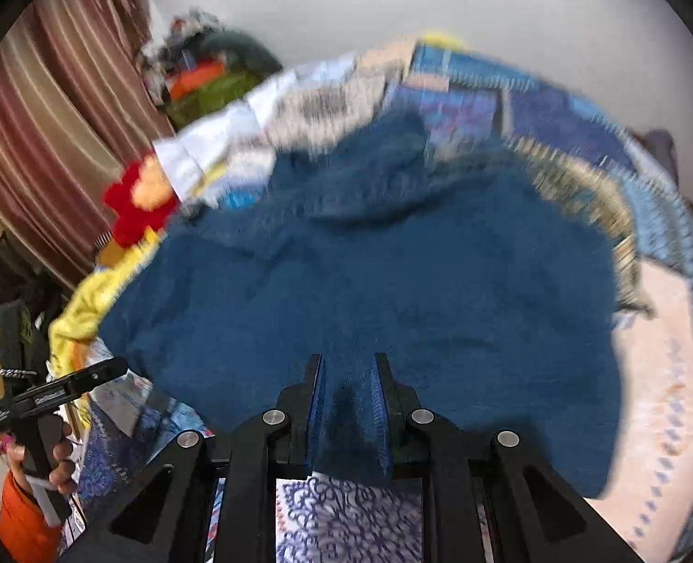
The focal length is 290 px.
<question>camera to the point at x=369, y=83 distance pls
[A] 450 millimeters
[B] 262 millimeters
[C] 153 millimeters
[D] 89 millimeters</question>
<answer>A</answer>
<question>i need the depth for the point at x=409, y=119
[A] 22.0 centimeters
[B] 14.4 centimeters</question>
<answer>A</answer>
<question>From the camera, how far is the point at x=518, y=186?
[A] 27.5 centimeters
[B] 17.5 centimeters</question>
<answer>B</answer>
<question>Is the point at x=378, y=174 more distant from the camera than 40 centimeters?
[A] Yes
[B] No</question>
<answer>B</answer>
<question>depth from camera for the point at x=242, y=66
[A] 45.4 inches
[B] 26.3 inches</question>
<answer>A</answer>
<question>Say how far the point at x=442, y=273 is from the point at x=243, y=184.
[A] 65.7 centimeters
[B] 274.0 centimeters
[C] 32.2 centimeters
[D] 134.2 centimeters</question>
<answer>C</answer>
